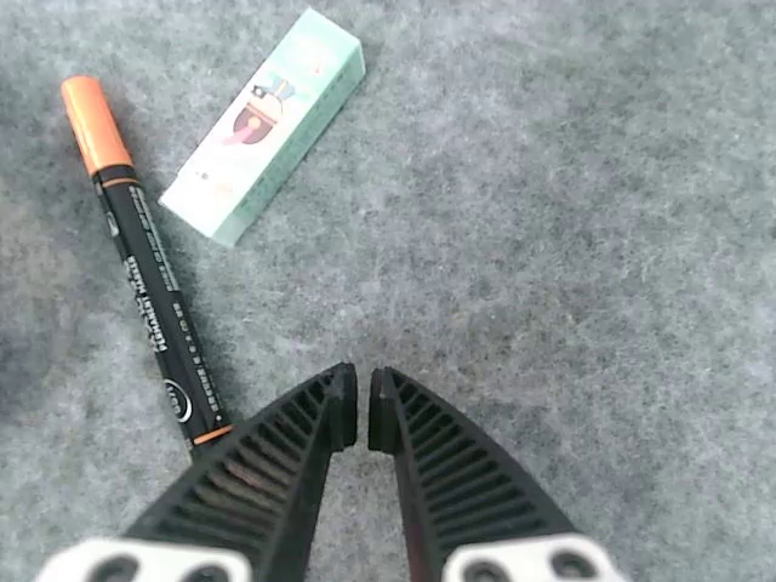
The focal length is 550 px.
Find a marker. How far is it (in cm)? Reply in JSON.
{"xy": [152, 291], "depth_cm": 13.7}
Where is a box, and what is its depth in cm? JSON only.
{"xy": [261, 126], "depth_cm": 13.5}
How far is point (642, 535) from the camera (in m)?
0.14
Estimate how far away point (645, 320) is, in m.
0.14
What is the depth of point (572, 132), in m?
0.15
